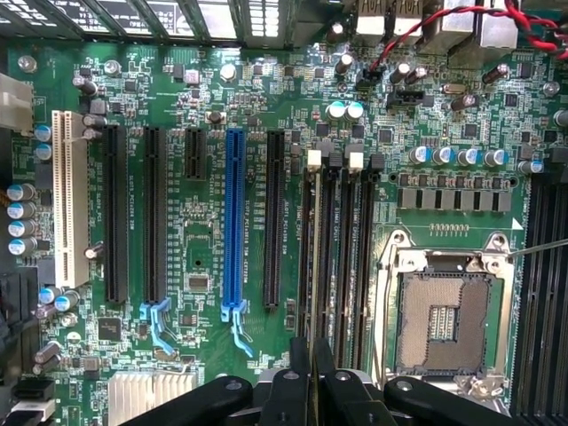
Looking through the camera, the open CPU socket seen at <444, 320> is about 19.6 centimeters away.
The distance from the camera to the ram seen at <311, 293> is 19.2 centimeters.
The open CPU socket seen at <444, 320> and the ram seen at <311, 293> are 7.7 centimeters apart.
